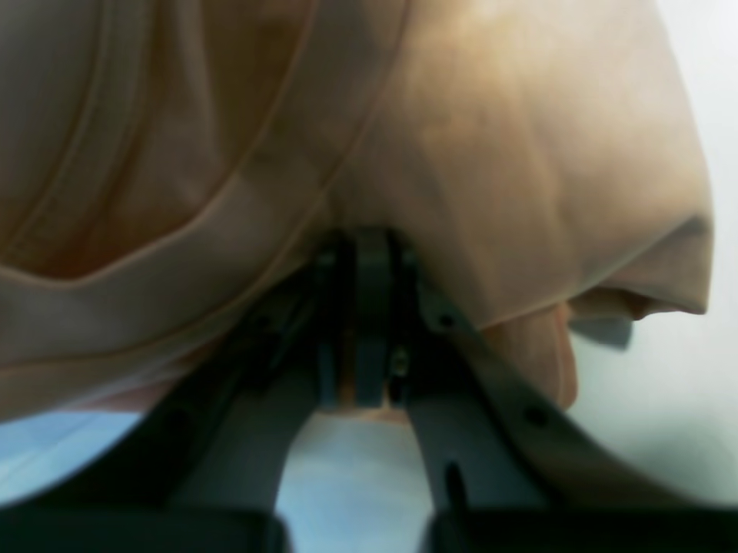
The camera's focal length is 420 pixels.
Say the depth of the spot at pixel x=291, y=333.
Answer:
3.2 inches
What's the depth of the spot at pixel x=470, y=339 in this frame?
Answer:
3.1 inches
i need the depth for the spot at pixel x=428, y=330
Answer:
3.2 inches
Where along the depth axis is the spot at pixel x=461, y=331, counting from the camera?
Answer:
3.2 inches
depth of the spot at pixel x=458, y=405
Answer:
2.9 inches
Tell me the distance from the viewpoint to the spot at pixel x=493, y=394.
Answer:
2.6 inches
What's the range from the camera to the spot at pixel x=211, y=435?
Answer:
2.3 inches
